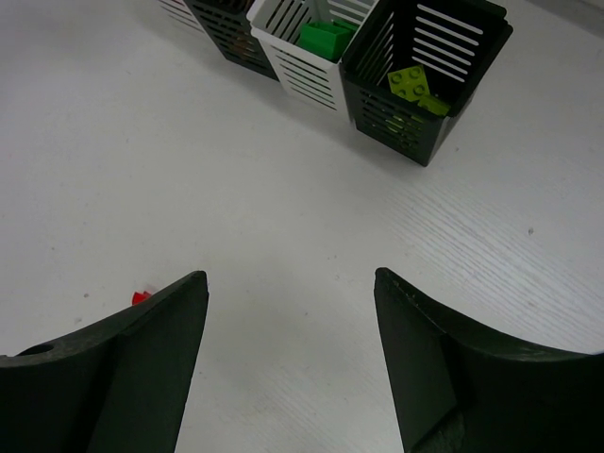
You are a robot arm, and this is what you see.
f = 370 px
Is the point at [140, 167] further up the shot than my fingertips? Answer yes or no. Yes.
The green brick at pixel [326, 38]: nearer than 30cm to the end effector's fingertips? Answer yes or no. Yes.
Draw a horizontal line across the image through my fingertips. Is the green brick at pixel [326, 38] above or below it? Above.
